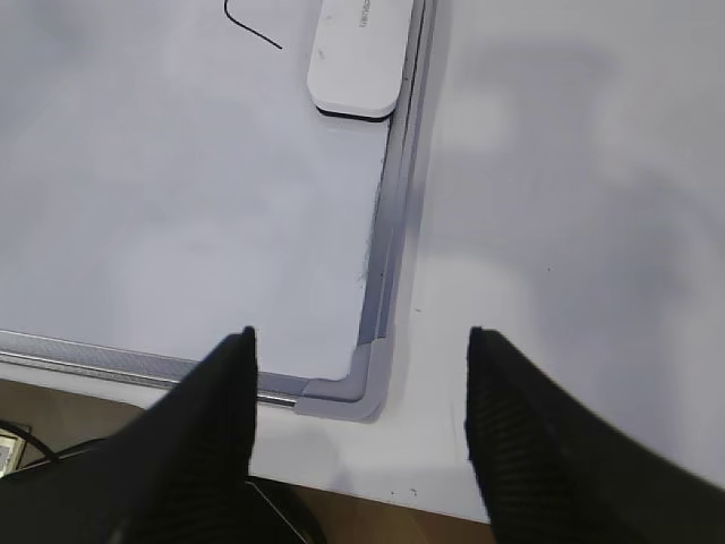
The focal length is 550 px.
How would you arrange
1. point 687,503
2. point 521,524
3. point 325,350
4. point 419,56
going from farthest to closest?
point 419,56, point 325,350, point 521,524, point 687,503

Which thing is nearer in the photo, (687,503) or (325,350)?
(687,503)

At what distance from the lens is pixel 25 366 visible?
33.3 centimetres

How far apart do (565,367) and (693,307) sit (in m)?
0.093

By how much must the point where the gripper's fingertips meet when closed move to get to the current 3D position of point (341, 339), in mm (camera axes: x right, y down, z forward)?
(-13, 27, 212)

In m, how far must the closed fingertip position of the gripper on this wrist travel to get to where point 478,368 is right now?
0.026

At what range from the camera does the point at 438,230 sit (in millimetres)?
369

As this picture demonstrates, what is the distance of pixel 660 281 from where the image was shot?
359 mm

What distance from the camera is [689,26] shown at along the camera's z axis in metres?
0.424

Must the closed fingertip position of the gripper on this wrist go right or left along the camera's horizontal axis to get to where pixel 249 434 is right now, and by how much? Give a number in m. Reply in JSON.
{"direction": "left", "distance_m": 0.022}

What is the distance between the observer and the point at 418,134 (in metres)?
0.392

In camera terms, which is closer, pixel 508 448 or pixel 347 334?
pixel 508 448

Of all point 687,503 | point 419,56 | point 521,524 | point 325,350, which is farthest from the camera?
point 419,56

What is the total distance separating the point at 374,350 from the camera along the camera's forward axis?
1.092ft

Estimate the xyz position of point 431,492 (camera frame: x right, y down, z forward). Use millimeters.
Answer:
(37, 136, 316)

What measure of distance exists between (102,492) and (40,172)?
14.44 inches

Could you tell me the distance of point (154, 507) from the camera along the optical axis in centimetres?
6.2

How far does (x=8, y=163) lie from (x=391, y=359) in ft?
0.934

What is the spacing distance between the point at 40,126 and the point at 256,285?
19.1 centimetres

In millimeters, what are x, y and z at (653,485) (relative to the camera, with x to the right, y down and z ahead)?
(35, 28, 68)

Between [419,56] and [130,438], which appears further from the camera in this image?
[419,56]

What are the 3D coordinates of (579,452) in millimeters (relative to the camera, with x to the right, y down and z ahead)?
(29, 27, 75)

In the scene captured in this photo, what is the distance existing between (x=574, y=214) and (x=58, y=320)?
1.095 ft

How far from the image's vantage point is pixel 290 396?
315 mm

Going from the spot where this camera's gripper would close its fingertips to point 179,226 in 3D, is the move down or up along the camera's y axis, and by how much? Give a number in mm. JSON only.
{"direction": "up", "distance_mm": 42}

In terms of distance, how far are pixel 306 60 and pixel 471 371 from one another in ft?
1.102

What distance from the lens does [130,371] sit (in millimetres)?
326
